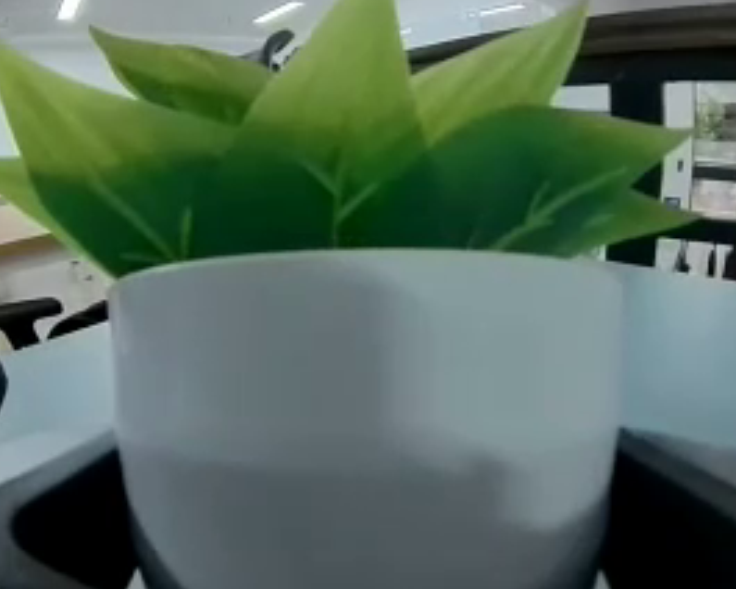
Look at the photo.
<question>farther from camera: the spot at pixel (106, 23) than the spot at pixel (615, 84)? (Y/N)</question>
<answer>Y</answer>
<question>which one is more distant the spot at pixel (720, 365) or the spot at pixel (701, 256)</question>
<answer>The spot at pixel (701, 256)</answer>
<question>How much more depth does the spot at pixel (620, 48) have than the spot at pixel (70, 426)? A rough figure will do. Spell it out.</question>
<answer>Fifteen centimetres</answer>
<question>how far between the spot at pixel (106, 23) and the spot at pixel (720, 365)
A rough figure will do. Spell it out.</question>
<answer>Seven hundred fifty-two centimetres</answer>
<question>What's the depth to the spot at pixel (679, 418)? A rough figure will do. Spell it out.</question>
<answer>Nineteen centimetres</answer>
